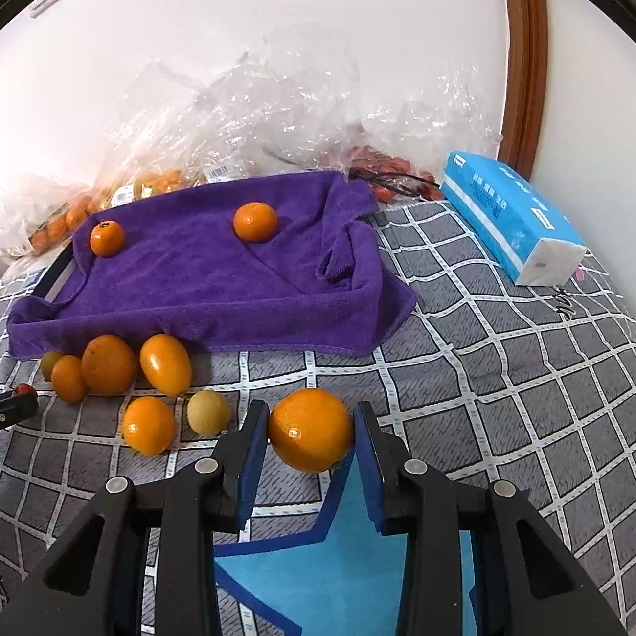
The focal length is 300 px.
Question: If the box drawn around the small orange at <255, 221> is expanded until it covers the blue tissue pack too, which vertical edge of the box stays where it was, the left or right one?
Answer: left

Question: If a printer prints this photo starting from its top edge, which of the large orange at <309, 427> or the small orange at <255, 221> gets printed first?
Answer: the small orange

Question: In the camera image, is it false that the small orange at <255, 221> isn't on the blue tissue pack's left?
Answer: yes

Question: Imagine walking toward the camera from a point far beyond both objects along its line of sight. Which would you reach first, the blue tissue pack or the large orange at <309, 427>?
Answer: the blue tissue pack

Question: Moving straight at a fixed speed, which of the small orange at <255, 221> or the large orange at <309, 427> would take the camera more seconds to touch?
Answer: the small orange

